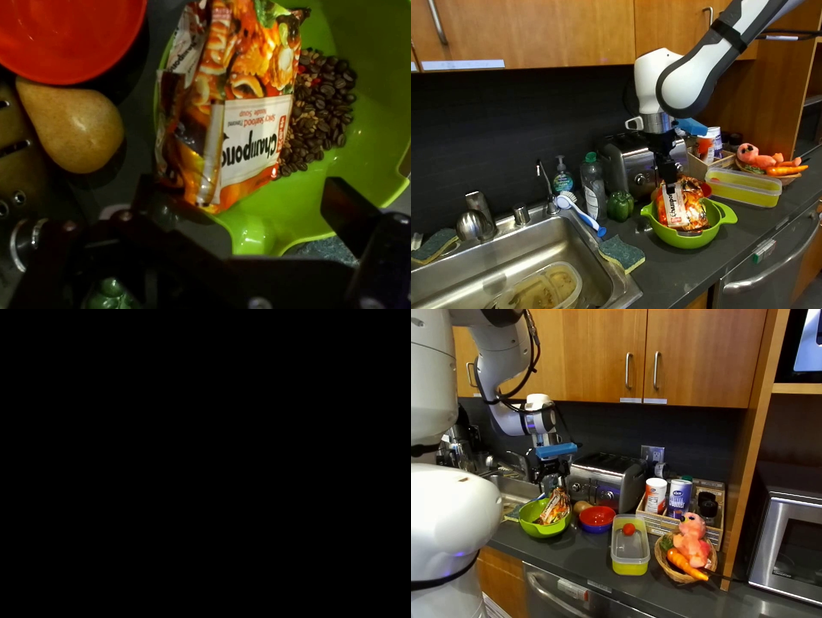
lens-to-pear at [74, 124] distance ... 24 centimeters
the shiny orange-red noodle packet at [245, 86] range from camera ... 19 centimeters
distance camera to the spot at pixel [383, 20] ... 23 centimeters
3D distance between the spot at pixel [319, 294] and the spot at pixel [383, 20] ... 21 centimeters
